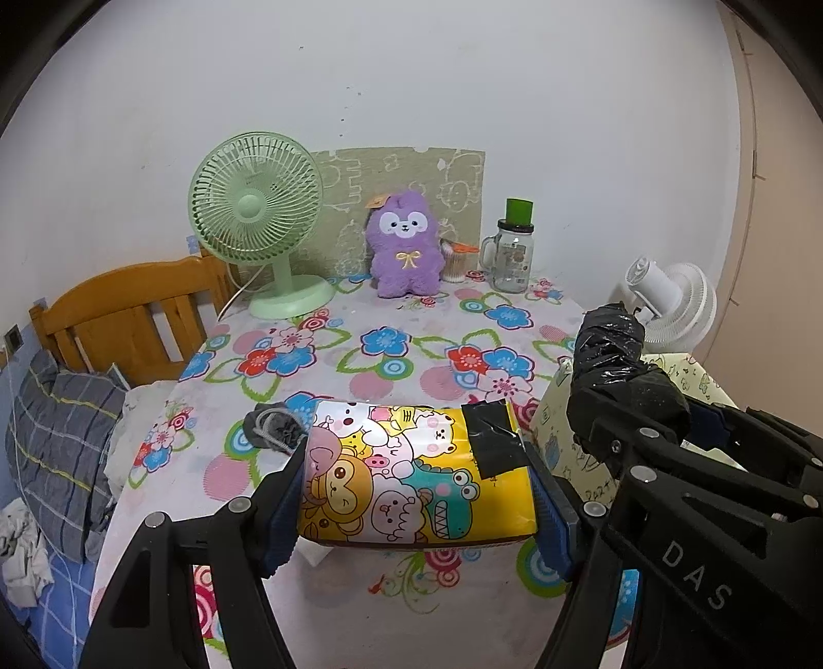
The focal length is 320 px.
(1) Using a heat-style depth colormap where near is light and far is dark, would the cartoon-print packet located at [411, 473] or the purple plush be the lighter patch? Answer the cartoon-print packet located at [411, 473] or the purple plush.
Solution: the cartoon-print packet
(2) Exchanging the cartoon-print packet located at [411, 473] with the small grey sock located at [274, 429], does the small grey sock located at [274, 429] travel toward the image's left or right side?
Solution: right
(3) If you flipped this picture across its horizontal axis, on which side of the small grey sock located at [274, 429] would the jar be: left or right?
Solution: right
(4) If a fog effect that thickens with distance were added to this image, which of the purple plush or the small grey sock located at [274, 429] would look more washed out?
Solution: the purple plush
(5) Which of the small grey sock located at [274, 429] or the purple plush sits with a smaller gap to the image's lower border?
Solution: the small grey sock
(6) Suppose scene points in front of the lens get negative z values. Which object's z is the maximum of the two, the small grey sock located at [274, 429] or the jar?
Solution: the small grey sock
